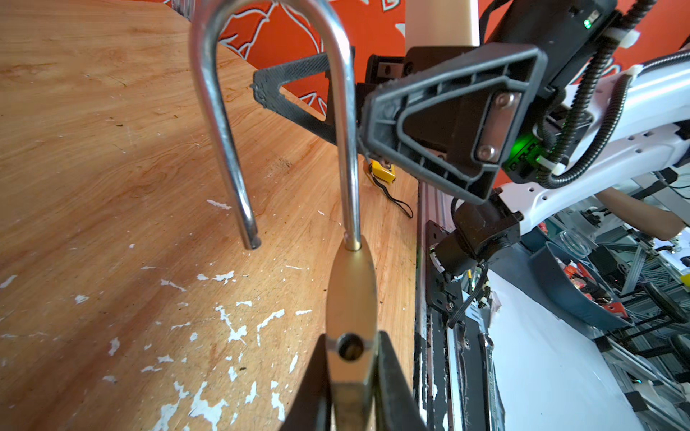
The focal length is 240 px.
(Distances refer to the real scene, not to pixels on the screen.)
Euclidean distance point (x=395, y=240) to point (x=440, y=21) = 32 cm.
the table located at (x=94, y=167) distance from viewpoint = 25 cm.
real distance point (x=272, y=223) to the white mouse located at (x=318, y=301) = No white mouse visible.
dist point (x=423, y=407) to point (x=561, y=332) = 44 cm.
